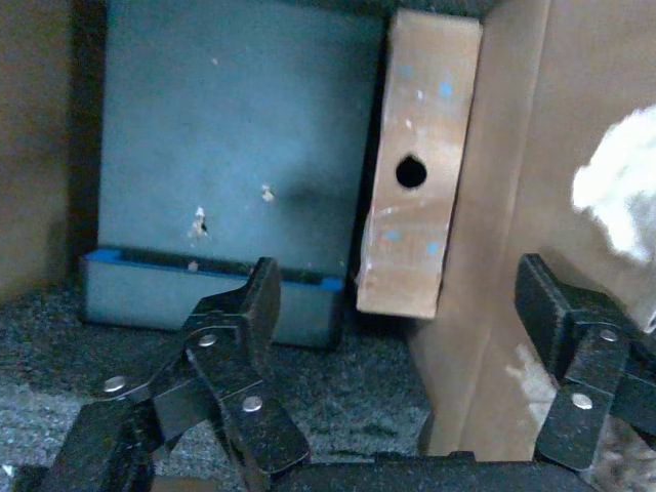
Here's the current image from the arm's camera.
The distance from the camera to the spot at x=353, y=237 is 29.1 cm.
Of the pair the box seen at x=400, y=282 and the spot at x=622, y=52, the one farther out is the box seen at x=400, y=282.
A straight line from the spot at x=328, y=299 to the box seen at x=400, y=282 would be 4.9 cm long.
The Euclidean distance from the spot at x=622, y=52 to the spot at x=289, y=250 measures 20.6 cm.
